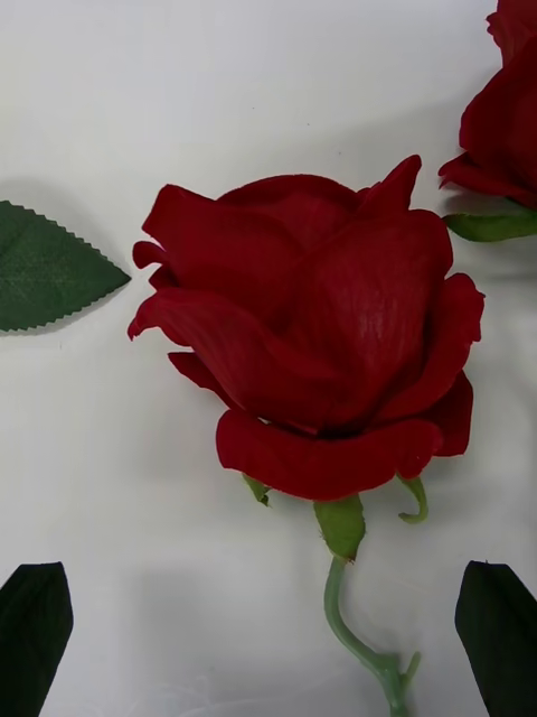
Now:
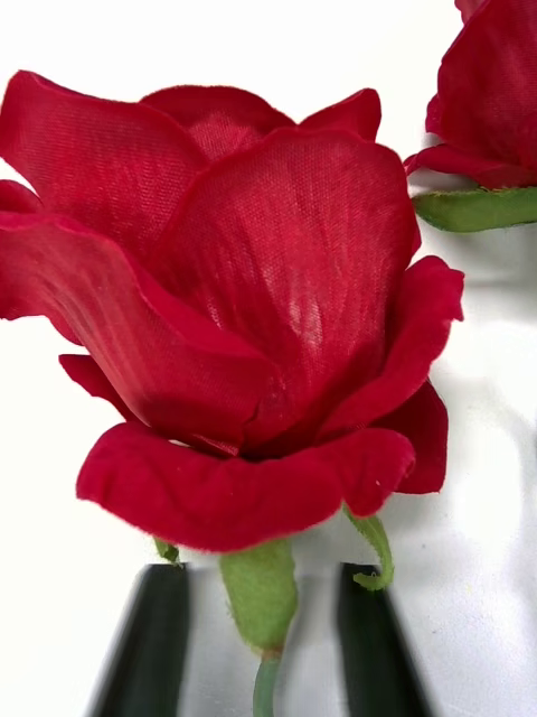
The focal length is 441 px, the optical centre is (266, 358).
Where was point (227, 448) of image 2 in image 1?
[309, 430]
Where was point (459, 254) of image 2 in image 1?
[486, 251]
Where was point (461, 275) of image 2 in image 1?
[482, 296]
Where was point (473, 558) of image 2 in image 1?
[490, 500]
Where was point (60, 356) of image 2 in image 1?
[169, 354]
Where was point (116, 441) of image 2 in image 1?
[239, 430]
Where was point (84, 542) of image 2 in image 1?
[191, 491]
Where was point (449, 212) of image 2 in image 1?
[476, 228]
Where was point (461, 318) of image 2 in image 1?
[479, 338]
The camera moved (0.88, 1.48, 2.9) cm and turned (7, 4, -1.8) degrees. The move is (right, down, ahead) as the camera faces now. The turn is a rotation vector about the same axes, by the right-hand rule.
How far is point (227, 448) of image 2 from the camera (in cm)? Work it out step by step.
Same point in image 1: (309, 430)
Lens distortion: small
With the camera's turn undone = (309, 430) rotated by (-7, -4, 1.8) degrees = (276, 487)
Parallax in x = 276 - 227 = 49 px
Pixels from centre = 276 - 266 = 10 px
Depth = (focal length * move right - pixels from centre * move ahead) / parallax = (441 * 0.88 - 10 * 2.9) / 49 = (388.08 - 29) / 49 = 359.08 / 49 = 7.3 cm
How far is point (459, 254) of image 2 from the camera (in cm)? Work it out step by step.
Same point in image 1: (486, 251)
Lens distortion: small
With the camera's turn undone = (486, 251) rotated by (-7, -4, 1.8) degrees = (447, 315)
Parallax in y = 315 - 254 = 61 px
Pixels from centre = 315 - 358 = -43 px
Depth = (focal length * move down - pixels from centre * move ahead) / parallax = (441 * 1.48 - (-43) * 2.9) / 61 = (652.68 - (-124.7)) / 61 = 777.38 / 61 = 12.7 cm
